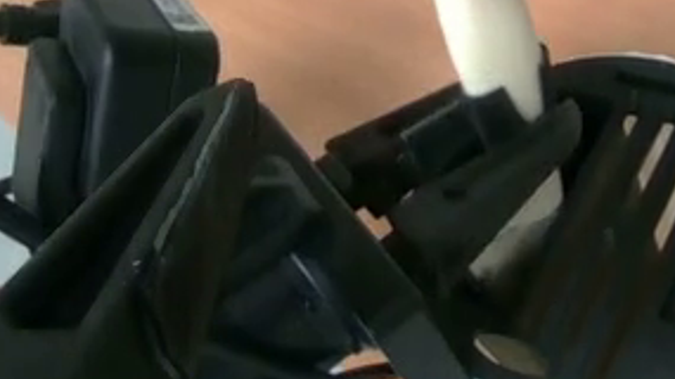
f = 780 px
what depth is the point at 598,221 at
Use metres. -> about 0.265 metres
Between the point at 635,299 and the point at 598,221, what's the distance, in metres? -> about 0.032 metres
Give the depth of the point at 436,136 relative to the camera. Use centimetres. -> about 25.3 centimetres
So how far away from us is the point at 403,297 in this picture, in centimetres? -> about 22.0 centimetres
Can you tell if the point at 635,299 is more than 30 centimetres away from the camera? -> no
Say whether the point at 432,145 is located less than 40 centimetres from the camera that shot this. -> yes
